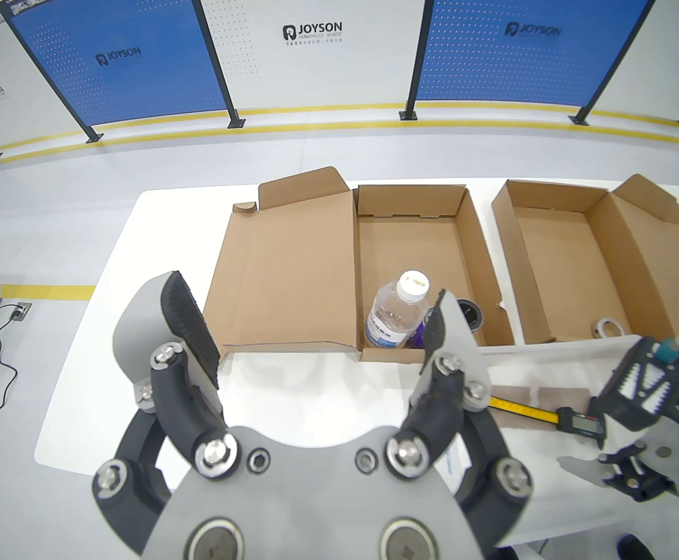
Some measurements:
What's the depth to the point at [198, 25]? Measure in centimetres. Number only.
162.8
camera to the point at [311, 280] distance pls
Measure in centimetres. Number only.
42.2
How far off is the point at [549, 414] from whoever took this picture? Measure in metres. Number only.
0.339
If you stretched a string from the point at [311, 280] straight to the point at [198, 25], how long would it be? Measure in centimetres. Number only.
232.3
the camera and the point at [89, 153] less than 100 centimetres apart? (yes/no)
No
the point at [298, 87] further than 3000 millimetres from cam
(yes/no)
No
